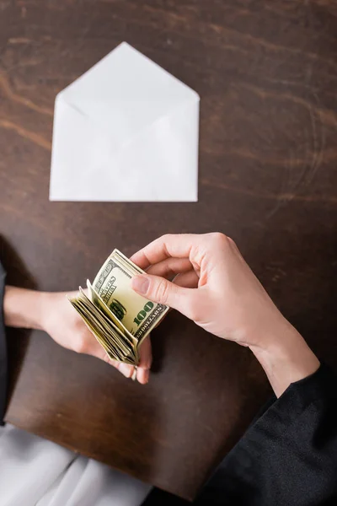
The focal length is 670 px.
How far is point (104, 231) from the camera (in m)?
0.728
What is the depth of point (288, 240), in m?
0.703
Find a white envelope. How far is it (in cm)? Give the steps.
Pixel: (125, 133)
Edge pixels: (50, 199), (184, 84)
Apparent size = √((184 − 50)² + (199 − 84)²) = 177 px
Physical size ≈ 19.5 cm
Distance from the camera = focal length × physical size / apparent size = 670 × 19.5 / 177 = 73.8 cm
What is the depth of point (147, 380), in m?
0.690
